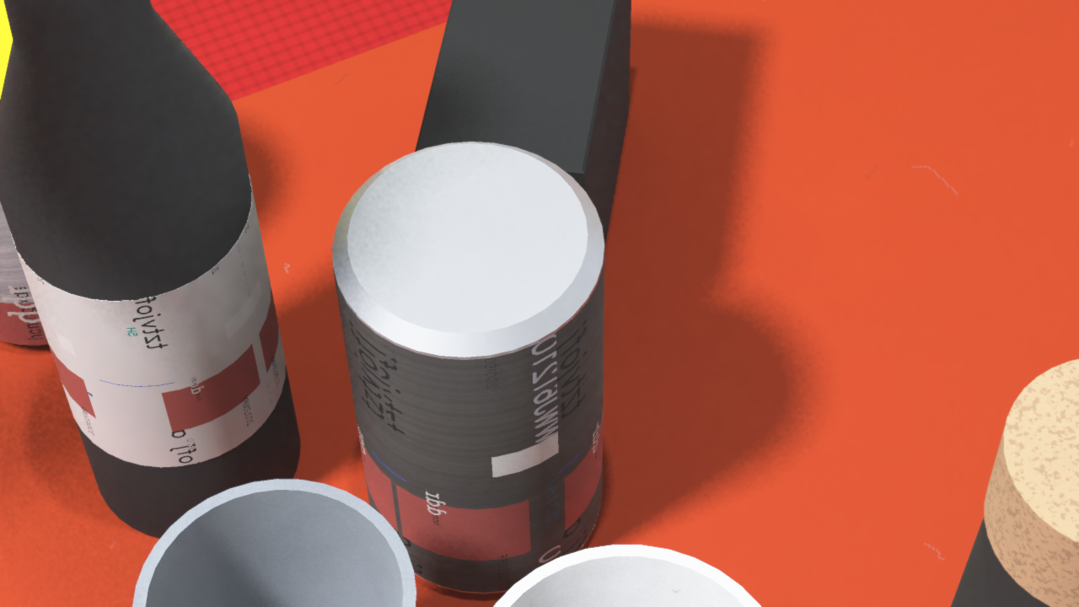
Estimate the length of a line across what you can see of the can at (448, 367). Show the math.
Real size: about 6.4 cm
Opposite edges: (348, 366), (603, 369)
Size in pixels = sqrt((603 - 348)^2 + (369 - 366)^2) = 255 px
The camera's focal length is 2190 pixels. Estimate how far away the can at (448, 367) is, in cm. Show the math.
Depth = focal length * real size / size in pixels = 2190 * 6.4 / 255 = 55.0 cm
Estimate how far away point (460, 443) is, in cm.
54.2
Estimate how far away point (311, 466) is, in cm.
63.4
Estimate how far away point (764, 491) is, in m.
0.627
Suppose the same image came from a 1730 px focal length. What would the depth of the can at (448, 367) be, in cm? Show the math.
Depth = focal length * real size / size in pixels = 1730 * 6.4 / 255 = 43.4 cm
